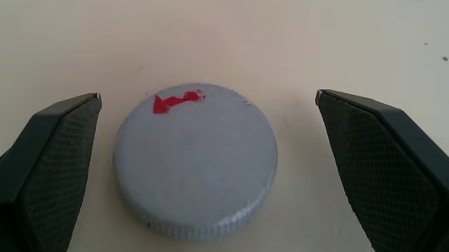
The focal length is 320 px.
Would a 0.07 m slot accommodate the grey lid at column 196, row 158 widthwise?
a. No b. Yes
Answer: b
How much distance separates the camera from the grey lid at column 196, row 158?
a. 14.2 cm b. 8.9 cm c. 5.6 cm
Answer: b
